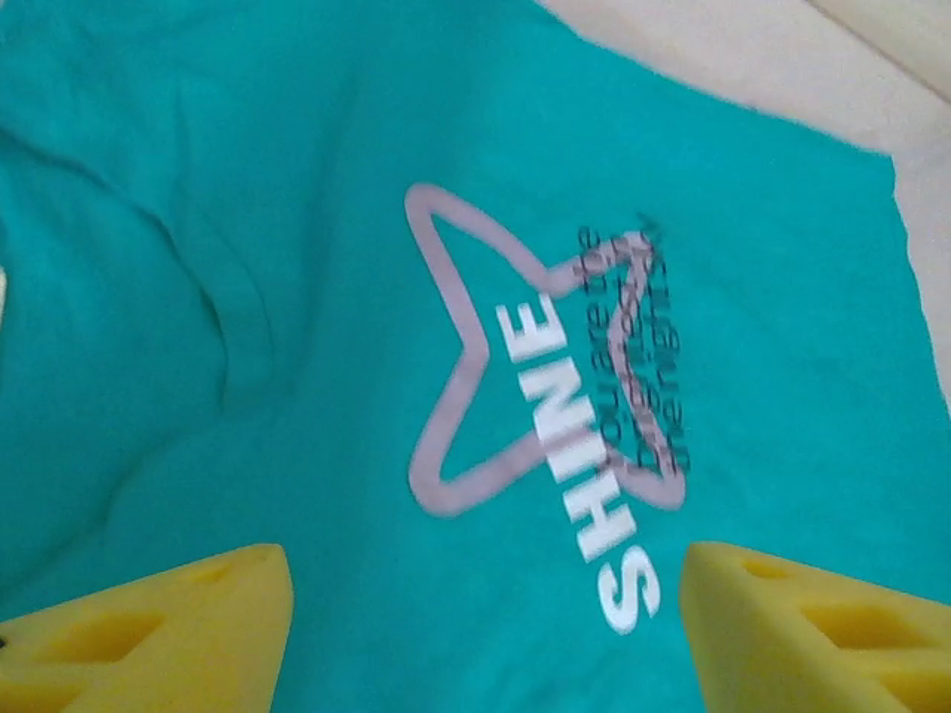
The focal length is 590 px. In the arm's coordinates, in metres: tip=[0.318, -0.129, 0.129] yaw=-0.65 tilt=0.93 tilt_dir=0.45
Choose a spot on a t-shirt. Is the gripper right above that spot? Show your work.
T-shirt: pixel (413, 293)
Spot straight below the gripper: (306, 572)
Error right in the image ~ 0.032 m
Error up in the image ~ 0.102 m
Image right, in the arm's axes = (cos(yaw), sin(yaw)) = (cos(-0.65), sin(-0.65)) = (0.796, -0.605)
Image up, in the arm's axes = (-sin(yaw), cos(yaw)) = (0.605, 0.796)
Move = error right * image right + error up * image up = 0.032 * (0.796, -0.605) + 0.102 * (0.605, 0.796) = (0.087, 0.062) m
Target = tip + move = (0.318, -0.129) + (0.087, 0.062) = (0.405, -0.067) m
Length of the move = sqrt(0.087**2 + 0.062**2) = 0.107 m
Lined up (within 0.02 m)? 0.107 >= 0.02, so no
